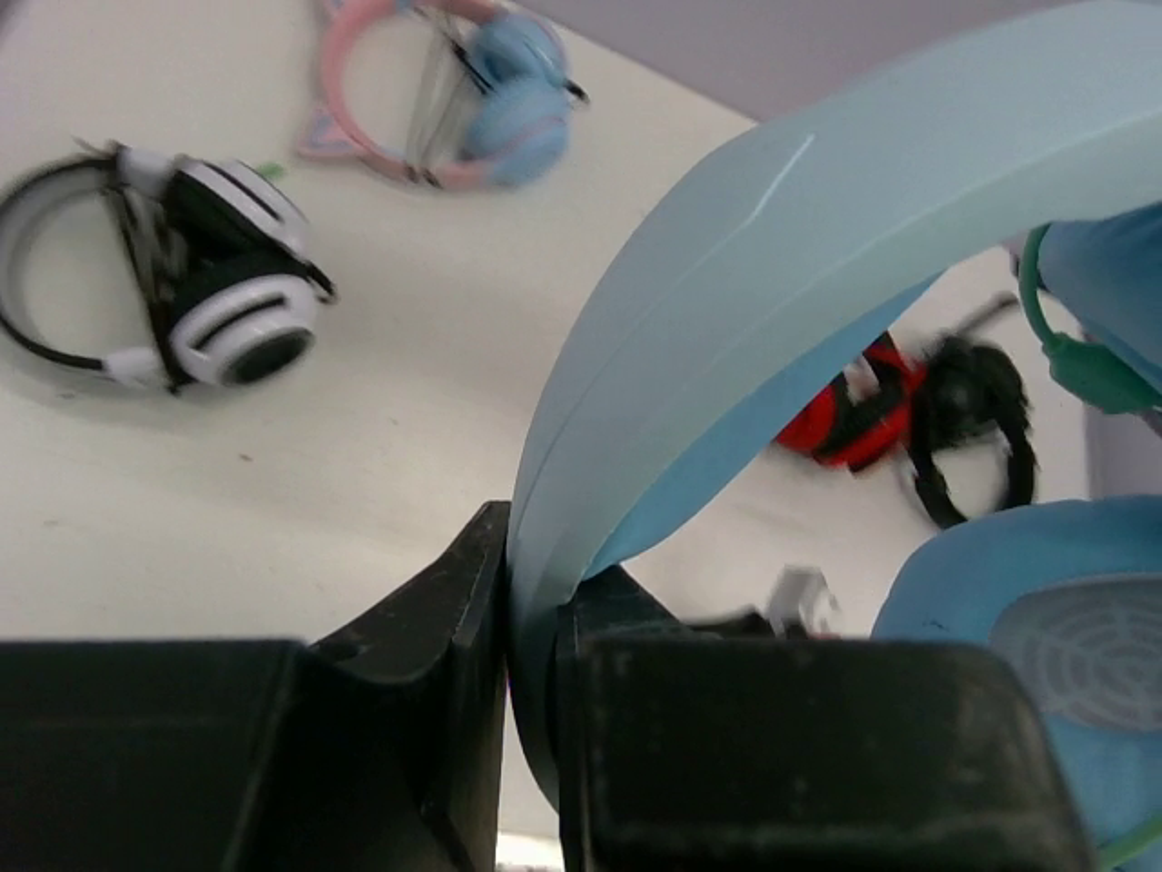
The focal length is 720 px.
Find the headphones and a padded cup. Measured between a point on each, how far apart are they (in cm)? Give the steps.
Headphones: pixel (231, 289), depth ≈ 42.5 cm
Padded cup: pixel (518, 131), depth ≈ 56.0 cm
Difference in the image plane ≈ 22.4 cm
Depth difference = 56.0 − 42.5 = 13.5 cm
Distance = √(difference in the image plane² + depth difference²) = √(22.4² + 13.5²) = 26.2 cm
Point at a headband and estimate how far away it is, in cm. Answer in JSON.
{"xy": [333, 137], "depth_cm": 55.3}
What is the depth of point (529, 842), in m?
0.50
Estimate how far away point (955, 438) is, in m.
0.70
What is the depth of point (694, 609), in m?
0.59
